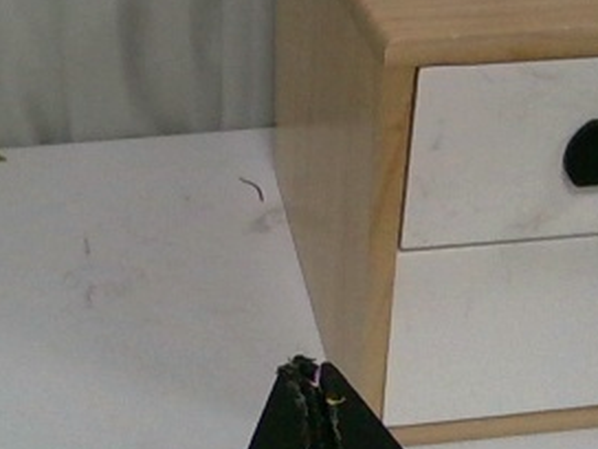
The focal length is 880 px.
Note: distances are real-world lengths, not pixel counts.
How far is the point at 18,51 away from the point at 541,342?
0.403 m

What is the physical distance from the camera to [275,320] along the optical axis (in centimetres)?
51.0

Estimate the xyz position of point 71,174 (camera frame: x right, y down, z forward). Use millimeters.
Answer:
(-167, -36, 632)

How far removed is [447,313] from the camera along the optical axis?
1.269 ft

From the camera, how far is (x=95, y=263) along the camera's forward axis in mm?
545

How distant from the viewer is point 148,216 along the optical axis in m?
0.590

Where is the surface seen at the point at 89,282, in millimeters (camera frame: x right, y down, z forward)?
(-128, 35, 528)

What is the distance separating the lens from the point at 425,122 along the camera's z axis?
328mm

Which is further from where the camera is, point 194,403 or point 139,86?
point 139,86

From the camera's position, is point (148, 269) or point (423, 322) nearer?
point (423, 322)

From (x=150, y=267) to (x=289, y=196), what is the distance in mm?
102

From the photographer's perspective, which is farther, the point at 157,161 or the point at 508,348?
the point at 157,161

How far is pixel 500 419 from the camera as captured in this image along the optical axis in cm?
43.5

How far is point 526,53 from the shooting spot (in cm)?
32.1

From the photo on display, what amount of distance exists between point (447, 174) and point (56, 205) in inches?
13.35

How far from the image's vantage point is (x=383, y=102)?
32.2 cm

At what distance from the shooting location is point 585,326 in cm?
40.7

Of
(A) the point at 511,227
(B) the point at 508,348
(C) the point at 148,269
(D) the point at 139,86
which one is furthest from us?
(D) the point at 139,86

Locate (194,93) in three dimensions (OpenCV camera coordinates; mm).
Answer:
(-79, -98, 650)

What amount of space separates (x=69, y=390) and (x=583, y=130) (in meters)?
0.281

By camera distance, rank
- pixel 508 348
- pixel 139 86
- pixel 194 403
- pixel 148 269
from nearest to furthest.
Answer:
1. pixel 508 348
2. pixel 194 403
3. pixel 148 269
4. pixel 139 86

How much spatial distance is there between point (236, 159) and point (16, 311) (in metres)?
0.222

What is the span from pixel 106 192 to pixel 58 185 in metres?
0.036
